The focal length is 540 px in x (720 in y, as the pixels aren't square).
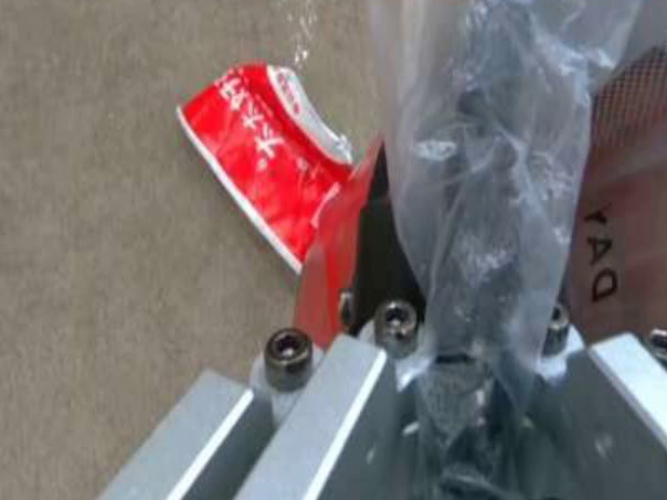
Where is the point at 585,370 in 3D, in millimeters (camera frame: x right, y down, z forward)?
(41, 15, 86)

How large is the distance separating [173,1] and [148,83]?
0.07 m

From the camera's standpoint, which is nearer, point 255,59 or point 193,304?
point 193,304

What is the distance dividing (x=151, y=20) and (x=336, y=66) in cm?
18.2

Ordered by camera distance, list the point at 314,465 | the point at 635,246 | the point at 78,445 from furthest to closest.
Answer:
the point at 78,445 > the point at 635,246 > the point at 314,465

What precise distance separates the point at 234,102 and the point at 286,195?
0.08 meters

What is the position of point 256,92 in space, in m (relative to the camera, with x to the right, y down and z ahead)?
(-0.068, -0.107, 0.490)

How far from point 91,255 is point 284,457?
1.471ft

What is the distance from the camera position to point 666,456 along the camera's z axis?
69 mm

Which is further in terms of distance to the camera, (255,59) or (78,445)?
(255,59)

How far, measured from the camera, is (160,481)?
0.08 m

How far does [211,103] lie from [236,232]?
0.09m

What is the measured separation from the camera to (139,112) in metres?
0.51

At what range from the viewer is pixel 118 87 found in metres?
0.51

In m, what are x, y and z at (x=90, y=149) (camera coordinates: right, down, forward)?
(-0.214, -0.068, 0.496)

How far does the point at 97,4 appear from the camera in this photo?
0.53m

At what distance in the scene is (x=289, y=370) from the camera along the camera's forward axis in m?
0.10

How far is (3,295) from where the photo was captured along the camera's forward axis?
0.46 metres

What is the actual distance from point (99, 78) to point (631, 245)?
18.13 inches

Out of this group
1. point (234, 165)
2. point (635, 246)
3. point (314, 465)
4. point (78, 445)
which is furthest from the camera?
point (234, 165)

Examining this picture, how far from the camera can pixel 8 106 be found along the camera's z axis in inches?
19.39

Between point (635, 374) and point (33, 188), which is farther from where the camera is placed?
point (33, 188)

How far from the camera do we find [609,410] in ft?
0.27
